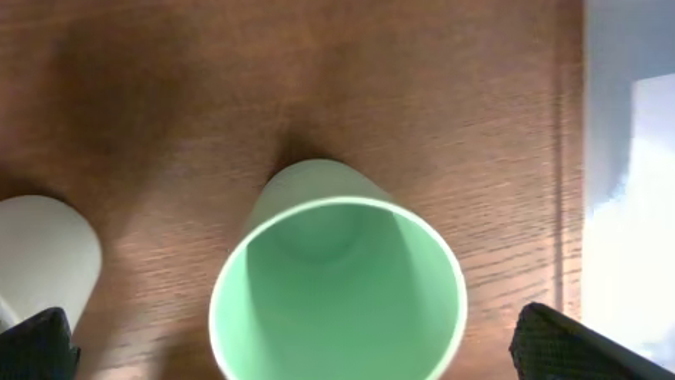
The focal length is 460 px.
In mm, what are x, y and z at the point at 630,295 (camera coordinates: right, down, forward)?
(150, 54, 252)

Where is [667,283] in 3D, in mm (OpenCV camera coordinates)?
(168, 48, 251)

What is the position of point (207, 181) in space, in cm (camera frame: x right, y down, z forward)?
(-6.0, -0.4, 21.0)

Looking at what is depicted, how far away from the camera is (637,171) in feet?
0.754

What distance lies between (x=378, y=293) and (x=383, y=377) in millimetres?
37

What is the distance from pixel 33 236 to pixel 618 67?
0.257 m

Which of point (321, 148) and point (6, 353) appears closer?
point (6, 353)

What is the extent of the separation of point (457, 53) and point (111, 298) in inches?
7.90

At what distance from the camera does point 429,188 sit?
222 mm

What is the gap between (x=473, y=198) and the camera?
0.226 metres

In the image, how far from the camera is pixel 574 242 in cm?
23.9

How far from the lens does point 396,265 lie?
0.183m

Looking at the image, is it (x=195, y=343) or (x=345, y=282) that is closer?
(x=345, y=282)

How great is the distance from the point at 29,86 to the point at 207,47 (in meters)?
0.080

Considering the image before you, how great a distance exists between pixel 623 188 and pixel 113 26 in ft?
0.805

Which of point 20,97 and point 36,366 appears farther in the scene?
point 20,97

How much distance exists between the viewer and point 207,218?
0.215 metres

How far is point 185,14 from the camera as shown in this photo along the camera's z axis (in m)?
0.187

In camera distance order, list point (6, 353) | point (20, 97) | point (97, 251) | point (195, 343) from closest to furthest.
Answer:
point (6, 353), point (20, 97), point (97, 251), point (195, 343)

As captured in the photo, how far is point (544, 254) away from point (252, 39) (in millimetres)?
175

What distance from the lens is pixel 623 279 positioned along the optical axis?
9.78 inches

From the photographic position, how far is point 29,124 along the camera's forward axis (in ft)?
0.633

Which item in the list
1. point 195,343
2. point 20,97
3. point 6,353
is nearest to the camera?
point 6,353
